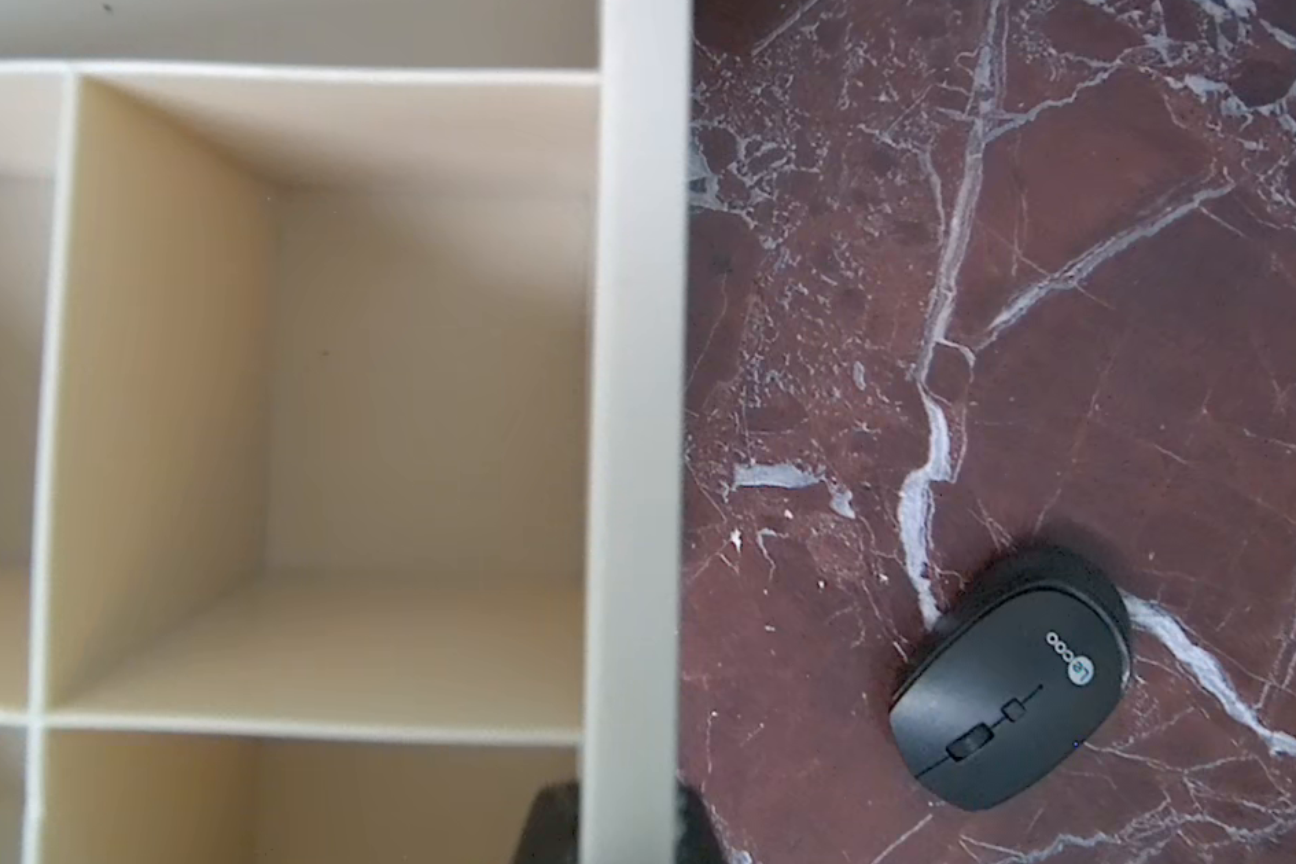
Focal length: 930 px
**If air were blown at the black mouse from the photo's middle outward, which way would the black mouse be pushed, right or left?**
right

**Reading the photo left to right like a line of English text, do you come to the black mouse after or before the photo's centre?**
after

